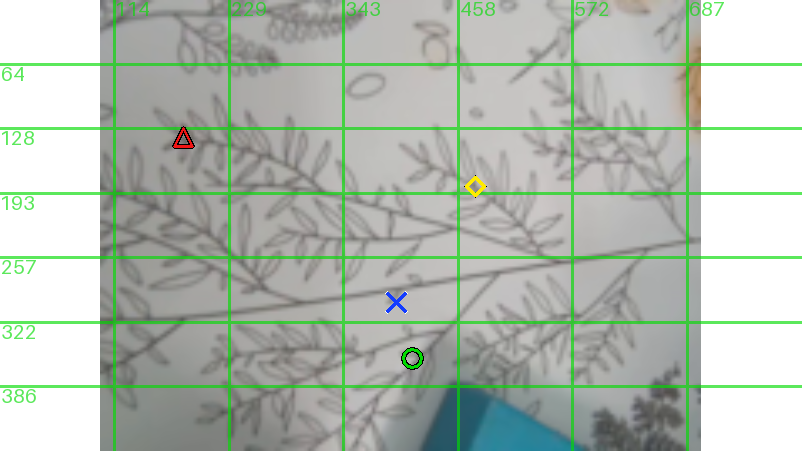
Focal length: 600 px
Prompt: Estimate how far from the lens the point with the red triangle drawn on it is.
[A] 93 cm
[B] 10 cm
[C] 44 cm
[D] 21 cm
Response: [B]

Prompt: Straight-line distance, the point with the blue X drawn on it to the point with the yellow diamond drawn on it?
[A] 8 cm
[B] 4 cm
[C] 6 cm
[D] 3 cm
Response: [D]

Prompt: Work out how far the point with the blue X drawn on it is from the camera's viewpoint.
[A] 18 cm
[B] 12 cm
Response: [B]

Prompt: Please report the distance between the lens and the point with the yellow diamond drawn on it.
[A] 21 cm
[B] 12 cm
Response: [B]

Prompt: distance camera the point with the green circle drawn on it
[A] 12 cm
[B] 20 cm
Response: [A]

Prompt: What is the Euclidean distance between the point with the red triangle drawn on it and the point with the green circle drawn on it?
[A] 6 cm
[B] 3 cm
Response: [A]

